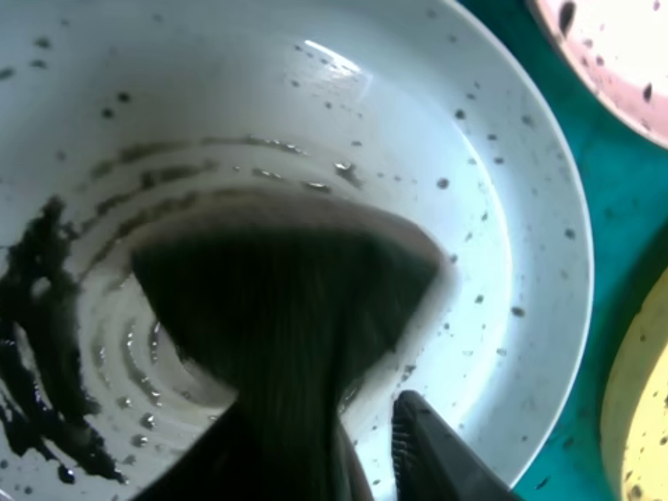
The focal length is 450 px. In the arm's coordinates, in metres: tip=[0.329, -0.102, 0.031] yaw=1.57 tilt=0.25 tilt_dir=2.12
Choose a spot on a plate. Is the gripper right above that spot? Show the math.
Plate: pixel (123, 109)
Where the gripper would land: (302, 337)
Error right in the picture ≈ -0.038 m
Error up in the picture ≈ 0.060 m
Picture right, in the arm's axes = (cos(yaw), sin(yaw)) = (cos(1.57), sin(1.57)) = (0.001, 1.000)
Picture up, in the arm's axes = (-sin(yaw), cos(yaw)) = (-1.000, 0.001)
Move = error right * picture right + error up * picture up = -0.038 * (0.001, 1.000) + 0.060 * (-1.000, 0.001) = (-0.060, -0.038) m
Goal = tip + move = (0.329, -0.102) + (-0.060, -0.038) = (0.269, -0.140) m
Length of the move = sqrt((-0.060)^2 + (-0.038)^2) = 0.071 m
Lined up (within 0.02 m)? 0.071 >= 0.02, so no
